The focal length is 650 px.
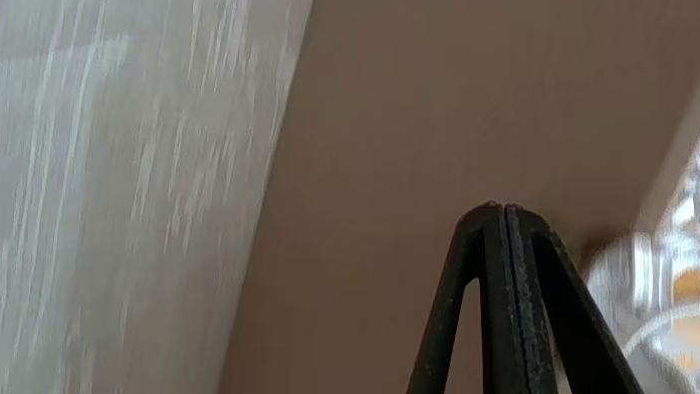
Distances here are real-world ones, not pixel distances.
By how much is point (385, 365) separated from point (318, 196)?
51mm

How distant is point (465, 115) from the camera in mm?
148

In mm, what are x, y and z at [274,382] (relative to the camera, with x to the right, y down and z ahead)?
(-23, 57, 202)

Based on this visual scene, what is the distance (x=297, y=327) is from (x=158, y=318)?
4.7 centimetres

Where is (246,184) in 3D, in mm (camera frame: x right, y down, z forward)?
(-31, -4, 203)

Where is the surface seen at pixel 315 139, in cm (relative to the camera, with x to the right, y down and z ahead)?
(-0.9, -1.6, 18.7)

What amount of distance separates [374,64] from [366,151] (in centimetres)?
2.2

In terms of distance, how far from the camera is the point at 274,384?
20.2 centimetres

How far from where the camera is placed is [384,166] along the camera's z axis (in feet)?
0.545

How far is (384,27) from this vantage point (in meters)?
0.168

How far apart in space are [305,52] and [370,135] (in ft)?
0.122

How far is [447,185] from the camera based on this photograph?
0.495 feet

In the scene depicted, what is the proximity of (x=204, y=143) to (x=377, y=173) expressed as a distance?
0.174 feet

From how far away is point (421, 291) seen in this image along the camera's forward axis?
15.3 centimetres

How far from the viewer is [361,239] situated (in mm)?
171

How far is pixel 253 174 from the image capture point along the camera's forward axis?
0.202 metres

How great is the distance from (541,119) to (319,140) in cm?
7.1

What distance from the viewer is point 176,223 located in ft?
0.648
